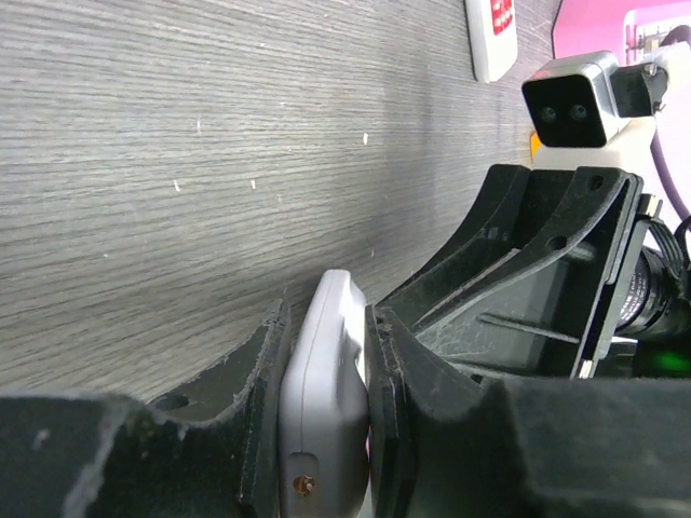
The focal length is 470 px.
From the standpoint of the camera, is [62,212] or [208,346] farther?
[208,346]

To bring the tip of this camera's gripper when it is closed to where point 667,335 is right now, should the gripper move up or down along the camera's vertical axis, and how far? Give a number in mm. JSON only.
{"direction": "down", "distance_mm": 25}

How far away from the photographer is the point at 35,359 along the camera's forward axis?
129mm

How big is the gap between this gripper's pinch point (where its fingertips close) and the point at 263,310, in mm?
58

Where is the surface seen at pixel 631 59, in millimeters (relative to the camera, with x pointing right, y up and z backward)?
(298, 208, -483)

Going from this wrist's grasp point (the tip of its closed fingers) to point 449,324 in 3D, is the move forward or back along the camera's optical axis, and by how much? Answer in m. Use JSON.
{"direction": "forward", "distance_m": 0.040}

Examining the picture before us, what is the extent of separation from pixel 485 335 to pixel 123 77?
165 mm

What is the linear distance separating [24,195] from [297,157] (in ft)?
0.353

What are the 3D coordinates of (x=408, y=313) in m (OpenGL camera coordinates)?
(0.029, -0.025, -0.214)

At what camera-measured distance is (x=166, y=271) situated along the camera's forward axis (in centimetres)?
15.9

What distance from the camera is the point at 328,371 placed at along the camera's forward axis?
0.360 ft

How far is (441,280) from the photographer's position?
223 millimetres

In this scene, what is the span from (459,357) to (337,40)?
153 millimetres

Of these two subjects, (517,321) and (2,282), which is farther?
(517,321)

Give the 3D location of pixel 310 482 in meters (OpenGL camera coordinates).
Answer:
(-0.008, -0.049, -0.101)

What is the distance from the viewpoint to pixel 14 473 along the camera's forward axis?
0.098ft

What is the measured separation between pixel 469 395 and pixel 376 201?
0.611 ft

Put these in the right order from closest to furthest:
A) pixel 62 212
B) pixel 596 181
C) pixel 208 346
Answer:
pixel 62 212, pixel 208 346, pixel 596 181

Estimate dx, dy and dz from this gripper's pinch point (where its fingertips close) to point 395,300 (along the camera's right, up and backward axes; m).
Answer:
(0.027, 0.000, -0.064)

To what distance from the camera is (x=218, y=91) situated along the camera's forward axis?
167 millimetres

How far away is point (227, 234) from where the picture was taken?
0.178m

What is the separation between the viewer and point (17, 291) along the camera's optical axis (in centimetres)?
12.3

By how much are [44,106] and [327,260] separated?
134mm

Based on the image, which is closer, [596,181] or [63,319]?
[63,319]

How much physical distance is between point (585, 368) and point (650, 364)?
11.8 centimetres

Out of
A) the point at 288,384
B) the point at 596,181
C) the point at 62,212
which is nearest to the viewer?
the point at 288,384

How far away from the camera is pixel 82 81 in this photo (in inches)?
5.13
